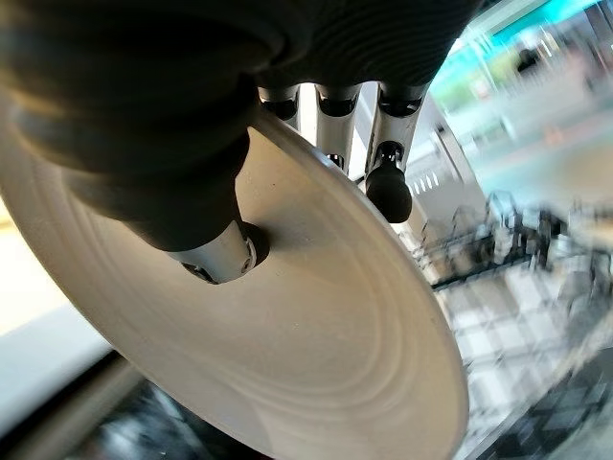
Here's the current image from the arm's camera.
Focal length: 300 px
If you stretched a string from the spot at pixel (285, 290) straight to the spot at pixel (268, 417), how long would it be? Use a full sentence. The distance of the spot at pixel (285, 290) from the spot at pixel (268, 417) is about 103 mm.
From this vantage point, how far off is the spot at pixel (124, 183)? Use a full sentence. The spot at pixel (124, 183) is at a depth of 62 mm.
Less than 70 mm from the camera: is that where the spot at pixel (386, 117) is? Answer yes or no. no
